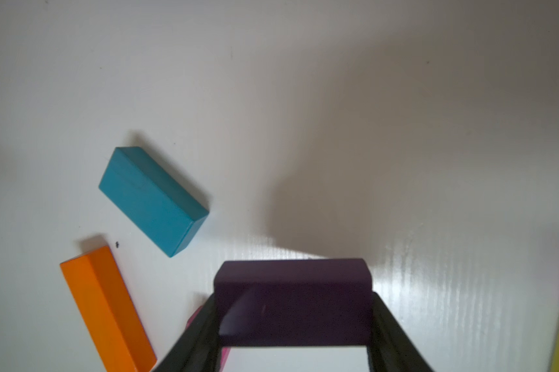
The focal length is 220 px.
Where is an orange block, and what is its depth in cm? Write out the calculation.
Position in the image: (90, 272)
Edge pixels: (87, 327), (134, 307)
Size in the image = sqrt((134 - 87)**2 + (327 - 307)**2) = 51 px
True size ~ 3.4 cm
Depth = focal length * true size / size in the image = 220 * 3.4 / 51 = 14.7 cm
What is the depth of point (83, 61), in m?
0.131
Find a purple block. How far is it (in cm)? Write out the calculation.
Position in the image: (292, 298)
Edge pixels: (216, 304), (372, 301)
Size in the image = sqrt((372 - 216)**2 + (304 - 301)**2) = 156 px
True size ~ 5.8 cm
Depth = focal length * true size / size in the image = 220 * 5.8 / 156 = 8.2 cm
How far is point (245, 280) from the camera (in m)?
0.082
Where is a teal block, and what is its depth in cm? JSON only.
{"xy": [162, 209], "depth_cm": 12.1}
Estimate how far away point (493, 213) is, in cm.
10.0
